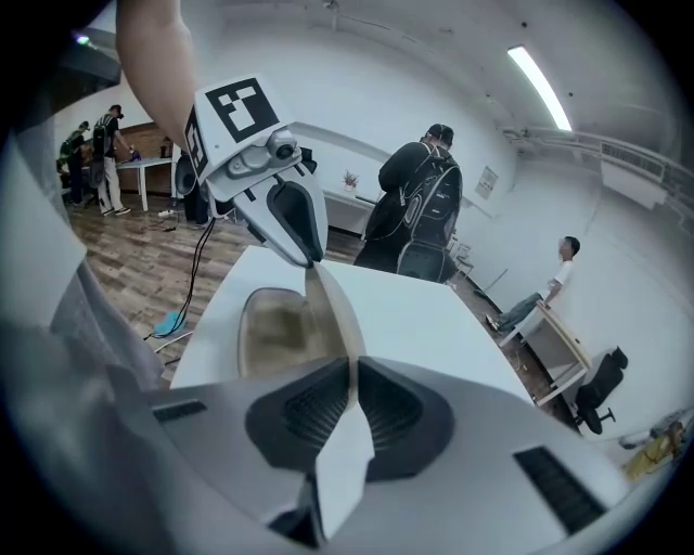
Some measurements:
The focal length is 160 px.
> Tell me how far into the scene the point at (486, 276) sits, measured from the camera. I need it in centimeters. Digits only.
280.6
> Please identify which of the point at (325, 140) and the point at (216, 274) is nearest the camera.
point at (216, 274)
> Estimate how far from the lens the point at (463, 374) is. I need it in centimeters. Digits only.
23.9
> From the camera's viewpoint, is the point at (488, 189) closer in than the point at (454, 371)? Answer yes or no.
no
